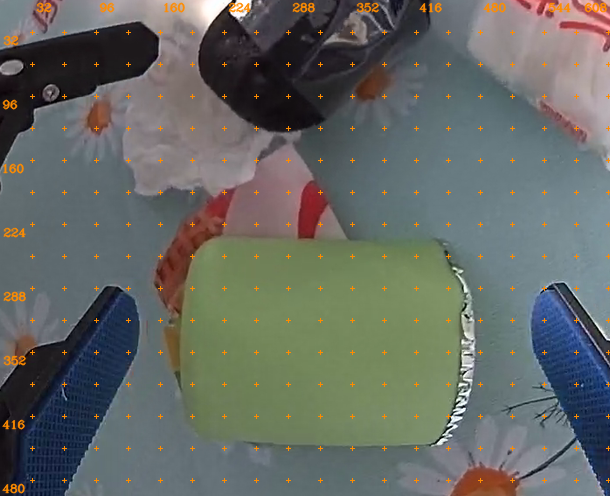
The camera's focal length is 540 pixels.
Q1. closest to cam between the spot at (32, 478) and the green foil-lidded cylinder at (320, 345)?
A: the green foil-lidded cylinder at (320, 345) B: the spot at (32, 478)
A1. B: the spot at (32, 478)

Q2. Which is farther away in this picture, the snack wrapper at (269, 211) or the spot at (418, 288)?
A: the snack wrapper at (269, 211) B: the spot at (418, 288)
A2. A: the snack wrapper at (269, 211)

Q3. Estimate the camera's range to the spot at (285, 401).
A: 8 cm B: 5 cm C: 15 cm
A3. C: 15 cm

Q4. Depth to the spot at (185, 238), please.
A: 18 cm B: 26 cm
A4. A: 18 cm

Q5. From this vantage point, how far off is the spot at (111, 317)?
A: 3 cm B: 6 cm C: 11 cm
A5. C: 11 cm

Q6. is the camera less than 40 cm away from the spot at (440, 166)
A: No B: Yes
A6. B: Yes

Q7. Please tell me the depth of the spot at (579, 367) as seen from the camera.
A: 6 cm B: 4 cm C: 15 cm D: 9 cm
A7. D: 9 cm

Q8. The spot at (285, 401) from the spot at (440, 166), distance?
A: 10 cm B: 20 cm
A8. A: 10 cm

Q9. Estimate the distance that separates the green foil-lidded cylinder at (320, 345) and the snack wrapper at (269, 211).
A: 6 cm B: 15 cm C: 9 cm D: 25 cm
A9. A: 6 cm

